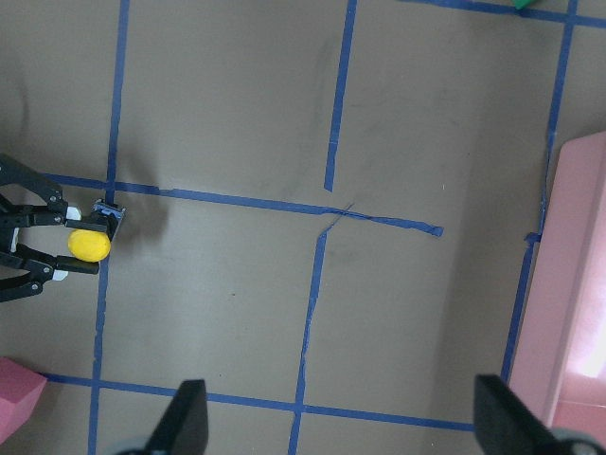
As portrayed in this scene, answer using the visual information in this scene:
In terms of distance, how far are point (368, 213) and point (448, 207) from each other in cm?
8.9

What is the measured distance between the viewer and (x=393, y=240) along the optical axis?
49.9cm

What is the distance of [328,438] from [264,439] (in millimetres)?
76

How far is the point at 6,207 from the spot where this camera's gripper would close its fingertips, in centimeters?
34.9

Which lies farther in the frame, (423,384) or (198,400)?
(423,384)

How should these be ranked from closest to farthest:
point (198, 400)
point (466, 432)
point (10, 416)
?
point (198, 400), point (10, 416), point (466, 432)

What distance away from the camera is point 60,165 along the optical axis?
0.491 metres

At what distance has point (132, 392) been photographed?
0.523 metres

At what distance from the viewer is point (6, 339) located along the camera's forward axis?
20.33 inches

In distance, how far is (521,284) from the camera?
50.4 cm

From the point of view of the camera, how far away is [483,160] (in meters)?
0.488

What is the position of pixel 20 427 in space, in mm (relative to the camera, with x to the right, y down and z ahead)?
(-343, 241, 528)

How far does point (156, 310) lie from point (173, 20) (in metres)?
0.322

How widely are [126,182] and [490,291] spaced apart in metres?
0.431

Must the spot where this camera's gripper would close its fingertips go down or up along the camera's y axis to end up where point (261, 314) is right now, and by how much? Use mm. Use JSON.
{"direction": "down", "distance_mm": 41}

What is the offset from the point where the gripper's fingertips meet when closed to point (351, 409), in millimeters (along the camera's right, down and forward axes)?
(44, 156, 363)

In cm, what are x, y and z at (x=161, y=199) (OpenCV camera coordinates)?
(-16.1, -3.3, 49.5)

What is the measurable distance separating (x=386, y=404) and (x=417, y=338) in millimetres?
87

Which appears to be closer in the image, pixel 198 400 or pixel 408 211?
pixel 198 400

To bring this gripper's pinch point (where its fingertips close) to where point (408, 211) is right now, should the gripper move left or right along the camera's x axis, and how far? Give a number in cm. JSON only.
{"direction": "right", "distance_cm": 10.5}

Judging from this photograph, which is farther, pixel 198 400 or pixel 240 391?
pixel 240 391

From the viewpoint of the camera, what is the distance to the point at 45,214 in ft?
1.259

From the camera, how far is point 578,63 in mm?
474

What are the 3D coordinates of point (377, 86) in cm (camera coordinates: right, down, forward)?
(8.0, -15.5, 47.8)

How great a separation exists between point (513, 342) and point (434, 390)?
0.354 ft

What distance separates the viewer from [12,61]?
0.477m

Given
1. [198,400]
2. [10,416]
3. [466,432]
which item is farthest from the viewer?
[466,432]
